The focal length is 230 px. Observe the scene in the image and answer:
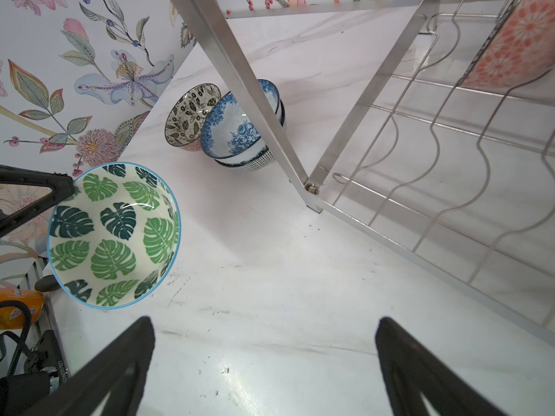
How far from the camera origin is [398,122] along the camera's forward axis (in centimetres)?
27.9

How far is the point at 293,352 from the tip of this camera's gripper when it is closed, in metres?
0.173

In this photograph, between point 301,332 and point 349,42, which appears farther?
point 349,42

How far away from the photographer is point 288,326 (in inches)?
9.97

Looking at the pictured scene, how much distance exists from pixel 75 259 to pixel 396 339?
255 millimetres

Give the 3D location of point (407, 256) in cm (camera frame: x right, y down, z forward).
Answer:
(12.0, 4.1, 22.6)

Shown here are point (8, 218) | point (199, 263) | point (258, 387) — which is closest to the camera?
point (8, 218)

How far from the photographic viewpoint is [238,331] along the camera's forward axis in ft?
0.895

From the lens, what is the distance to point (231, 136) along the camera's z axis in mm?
329

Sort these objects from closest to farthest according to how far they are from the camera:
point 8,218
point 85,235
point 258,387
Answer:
point 8,218 < point 85,235 < point 258,387

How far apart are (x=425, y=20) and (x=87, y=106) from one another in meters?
0.629

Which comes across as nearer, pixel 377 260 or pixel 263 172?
pixel 377 260

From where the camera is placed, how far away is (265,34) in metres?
0.451

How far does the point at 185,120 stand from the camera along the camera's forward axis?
15.89 inches

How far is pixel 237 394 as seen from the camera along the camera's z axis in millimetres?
251

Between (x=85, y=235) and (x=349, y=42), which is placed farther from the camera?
(x=349, y=42)

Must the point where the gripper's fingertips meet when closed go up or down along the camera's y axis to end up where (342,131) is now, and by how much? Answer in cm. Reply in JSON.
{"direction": "up", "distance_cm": 11.8}

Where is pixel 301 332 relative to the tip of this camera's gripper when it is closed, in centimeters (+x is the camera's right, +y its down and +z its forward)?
(3.0, 7.2, 15.0)

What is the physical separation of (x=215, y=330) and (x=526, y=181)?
0.340m

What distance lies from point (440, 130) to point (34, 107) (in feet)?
2.249

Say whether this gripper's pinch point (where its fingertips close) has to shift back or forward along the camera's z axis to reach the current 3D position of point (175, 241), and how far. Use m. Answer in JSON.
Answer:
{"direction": "forward", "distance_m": 0.113}

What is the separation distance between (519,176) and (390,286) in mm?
143

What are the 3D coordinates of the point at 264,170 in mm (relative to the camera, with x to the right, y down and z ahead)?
(-20, -51, 334)

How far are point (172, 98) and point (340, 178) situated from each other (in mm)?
439

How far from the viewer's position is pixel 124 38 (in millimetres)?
492

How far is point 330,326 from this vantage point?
238mm

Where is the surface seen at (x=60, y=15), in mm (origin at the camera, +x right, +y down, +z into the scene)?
(-413, -343, 404)
